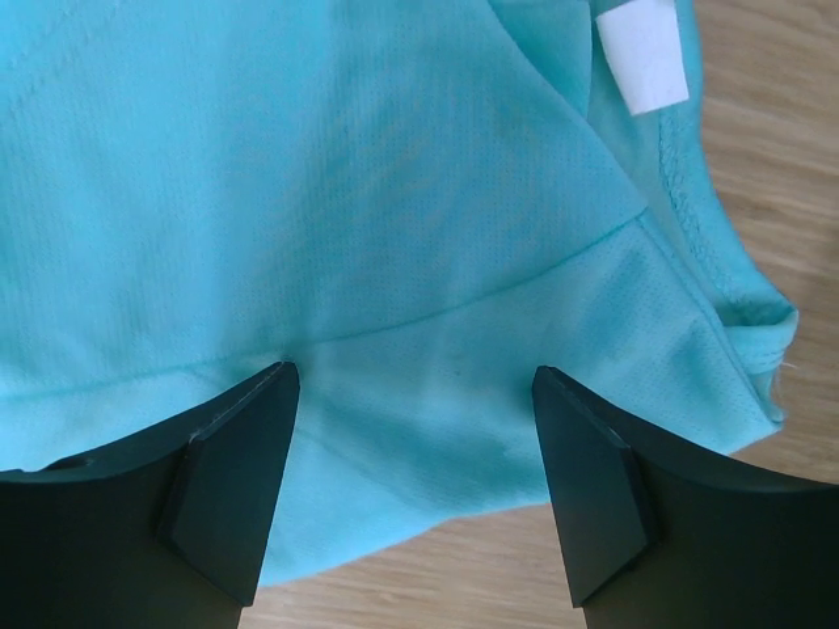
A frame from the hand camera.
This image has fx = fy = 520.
**The camera defines the axes x right, y down, z forward. What's the position of the white label relative to it in cm?**
(5.5, -7.2, 12.9)

